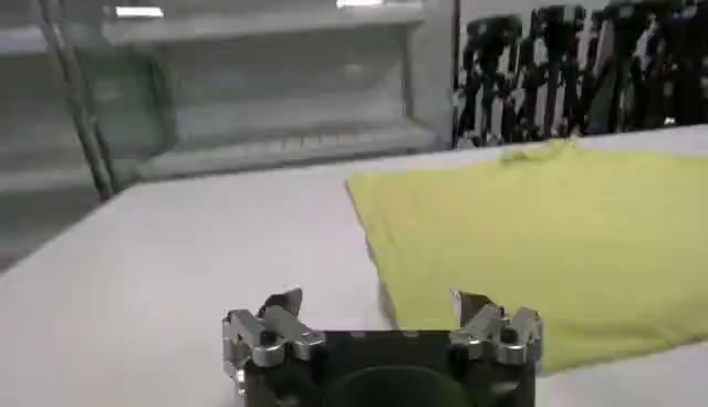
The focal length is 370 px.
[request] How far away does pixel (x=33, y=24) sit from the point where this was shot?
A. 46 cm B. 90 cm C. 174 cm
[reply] B.
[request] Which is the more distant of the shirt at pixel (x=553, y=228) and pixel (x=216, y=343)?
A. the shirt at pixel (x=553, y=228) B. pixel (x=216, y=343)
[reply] A.
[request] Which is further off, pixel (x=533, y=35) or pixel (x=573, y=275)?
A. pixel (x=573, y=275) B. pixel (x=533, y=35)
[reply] B.
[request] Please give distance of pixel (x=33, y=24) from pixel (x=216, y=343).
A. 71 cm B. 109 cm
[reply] B.
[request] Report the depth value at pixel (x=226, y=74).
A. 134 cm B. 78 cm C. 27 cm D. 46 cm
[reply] A.
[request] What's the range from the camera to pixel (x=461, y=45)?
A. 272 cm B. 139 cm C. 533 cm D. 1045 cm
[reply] B.
